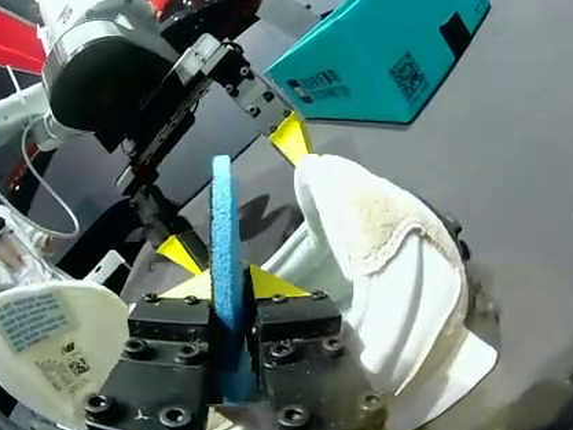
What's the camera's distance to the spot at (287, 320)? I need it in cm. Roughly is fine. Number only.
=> 8
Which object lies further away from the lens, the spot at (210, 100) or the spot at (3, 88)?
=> spot at (3, 88)
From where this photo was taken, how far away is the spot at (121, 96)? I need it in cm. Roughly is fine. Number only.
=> 15
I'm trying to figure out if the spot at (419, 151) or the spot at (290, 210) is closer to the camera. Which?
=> spot at (419, 151)
